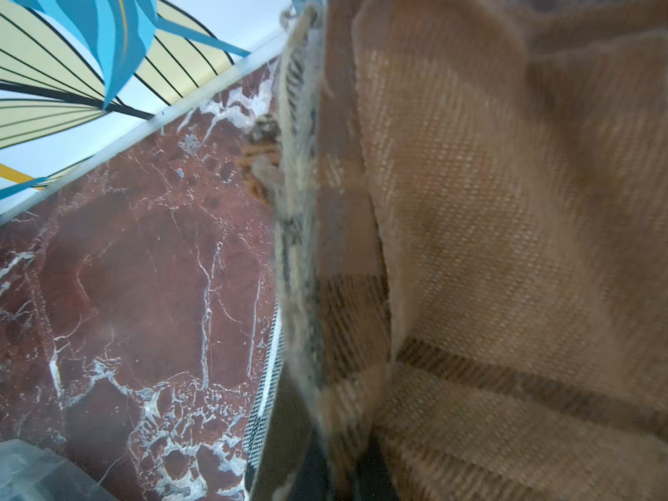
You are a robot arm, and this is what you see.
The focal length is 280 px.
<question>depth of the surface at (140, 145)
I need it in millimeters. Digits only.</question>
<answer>248</answer>
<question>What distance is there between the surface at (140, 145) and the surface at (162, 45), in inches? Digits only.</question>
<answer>3.1</answer>
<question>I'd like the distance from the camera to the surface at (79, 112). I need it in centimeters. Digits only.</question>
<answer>24.4</answer>
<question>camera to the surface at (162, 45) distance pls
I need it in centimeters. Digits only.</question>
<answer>21.1</answer>
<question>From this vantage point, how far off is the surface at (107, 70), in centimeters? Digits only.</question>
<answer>21.7</answer>
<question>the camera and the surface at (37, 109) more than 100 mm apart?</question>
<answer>Yes</answer>
